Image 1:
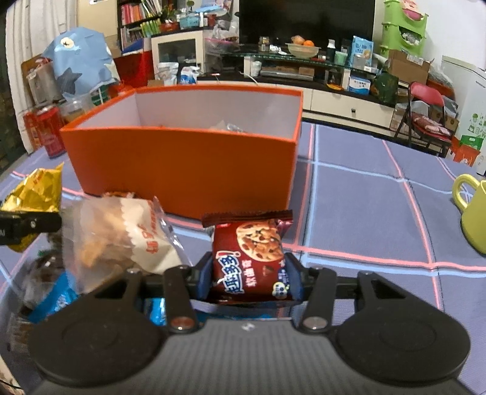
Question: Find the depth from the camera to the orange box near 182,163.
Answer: About 19.0 centimetres

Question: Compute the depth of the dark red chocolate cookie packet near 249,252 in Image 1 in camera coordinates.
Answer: About 12.9 centimetres

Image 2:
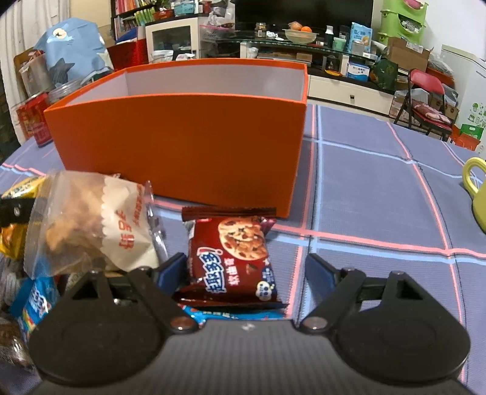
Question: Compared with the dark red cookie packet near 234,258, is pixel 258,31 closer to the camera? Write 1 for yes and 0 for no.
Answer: 0

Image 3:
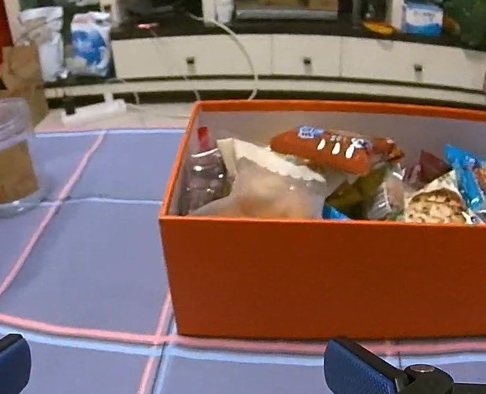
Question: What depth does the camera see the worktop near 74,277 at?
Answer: About 35.6 centimetres

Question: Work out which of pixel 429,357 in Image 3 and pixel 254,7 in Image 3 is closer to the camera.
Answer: Pixel 429,357 in Image 3

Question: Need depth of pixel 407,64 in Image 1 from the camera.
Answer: About 105.1 centimetres

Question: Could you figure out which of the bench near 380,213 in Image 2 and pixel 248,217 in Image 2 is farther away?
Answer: The bench near 380,213 in Image 2

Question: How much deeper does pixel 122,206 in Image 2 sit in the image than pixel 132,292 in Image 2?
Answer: About 6.1 centimetres

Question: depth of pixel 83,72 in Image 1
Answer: About 93.7 centimetres

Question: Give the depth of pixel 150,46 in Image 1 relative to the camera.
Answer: About 141.1 centimetres

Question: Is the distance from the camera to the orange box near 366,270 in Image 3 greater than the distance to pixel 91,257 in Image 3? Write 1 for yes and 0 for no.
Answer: 0

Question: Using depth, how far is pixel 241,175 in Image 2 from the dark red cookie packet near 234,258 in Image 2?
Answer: About 6.5 centimetres

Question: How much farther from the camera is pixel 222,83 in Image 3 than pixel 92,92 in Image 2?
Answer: 136.3 centimetres

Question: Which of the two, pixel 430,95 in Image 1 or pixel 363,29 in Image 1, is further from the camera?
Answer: Pixel 363,29 in Image 1

